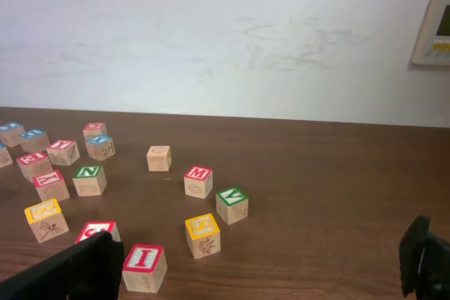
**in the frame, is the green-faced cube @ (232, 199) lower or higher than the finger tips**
Higher.

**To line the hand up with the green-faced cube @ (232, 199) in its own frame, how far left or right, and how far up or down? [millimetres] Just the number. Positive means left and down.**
(+20, +121)

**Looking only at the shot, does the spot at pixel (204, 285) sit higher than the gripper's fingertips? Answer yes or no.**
No.

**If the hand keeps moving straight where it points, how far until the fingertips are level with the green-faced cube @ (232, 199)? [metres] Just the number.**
0.202

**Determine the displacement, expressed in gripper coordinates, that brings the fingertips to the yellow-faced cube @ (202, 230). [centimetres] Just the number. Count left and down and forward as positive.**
(+4.8, +12.4, +15.1)

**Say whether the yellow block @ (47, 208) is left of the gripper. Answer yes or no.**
Yes.

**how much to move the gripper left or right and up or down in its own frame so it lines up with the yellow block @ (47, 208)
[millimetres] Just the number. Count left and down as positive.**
(+227, +115)

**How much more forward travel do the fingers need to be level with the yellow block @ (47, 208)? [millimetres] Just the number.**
174

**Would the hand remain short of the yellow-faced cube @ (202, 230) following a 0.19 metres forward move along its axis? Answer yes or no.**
No.

